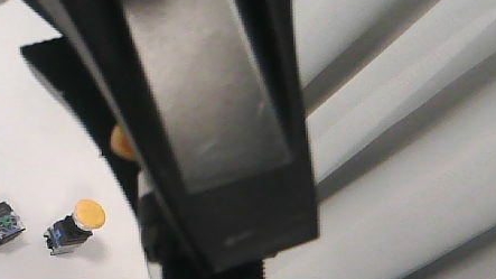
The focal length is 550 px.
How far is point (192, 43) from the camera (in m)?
0.082
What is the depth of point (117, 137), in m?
0.135
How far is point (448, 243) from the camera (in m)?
0.438
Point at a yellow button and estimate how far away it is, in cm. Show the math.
Position in the image: (90, 215)
Opposite edges: (78, 202), (101, 225)
Apparent size = sqrt((101 - 78)^2 + (225 - 202)^2) = 33 px
Real size: about 3.7 cm
Distance from the camera = focal length * real size / apparent size = 550 * 3.7 / 33 = 61.7 cm
